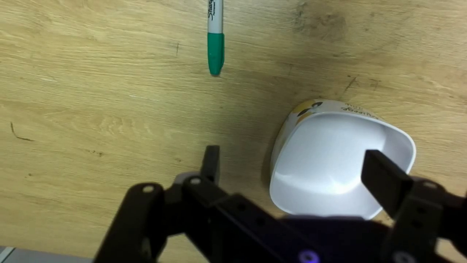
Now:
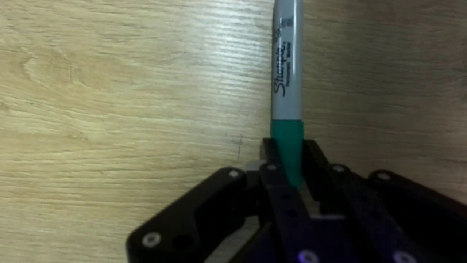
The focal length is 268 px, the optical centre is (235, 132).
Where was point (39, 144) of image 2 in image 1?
[71, 42]
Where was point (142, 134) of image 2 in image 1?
[125, 40]
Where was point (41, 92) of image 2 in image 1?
[66, 12]
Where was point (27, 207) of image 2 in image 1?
[71, 74]
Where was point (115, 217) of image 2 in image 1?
[116, 82]
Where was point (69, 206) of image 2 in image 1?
[92, 75]
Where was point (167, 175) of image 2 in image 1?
[141, 62]
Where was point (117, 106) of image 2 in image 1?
[110, 23]
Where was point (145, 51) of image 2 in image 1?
out of view
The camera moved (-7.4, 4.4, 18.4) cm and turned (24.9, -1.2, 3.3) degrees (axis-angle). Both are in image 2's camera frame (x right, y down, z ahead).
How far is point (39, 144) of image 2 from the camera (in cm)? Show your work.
In image 1: (71, 42)
Lens distortion: small
Without the rotation = (71, 42) rotated by (-24.9, 1.2, -3.3) degrees = (83, 171)
Parallax in x = 83 - 39 = 44 px
Pixels from centre = 83 - 235 = -152 px
Depth = (focal length · move right - pixels from centre · move ahead) / parallax = (268 · (-7.4) - (-152) · 18.4) / 44 = (-1983.2 - (-2796.8)) / 44 = 813.6 / 44 = 18.5 cm
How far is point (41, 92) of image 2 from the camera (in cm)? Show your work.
In image 1: (66, 12)
Lens distortion: small
Without the rotation = (66, 12) rotated by (-24.9, 1.2, -3.3) degrees = (84, 145)
Parallax in y = 145 - 92 = 53 px
Pixels from centre = 145 - 132 = 13 px
Depth = (focal length · move down - pixels from centre · move ahead) / parallax = (268 · 4.4 - 13 · 18.4) / 53 = (1179.2 - 239.2) / 53 = 940 / 53 = 17.7 cm
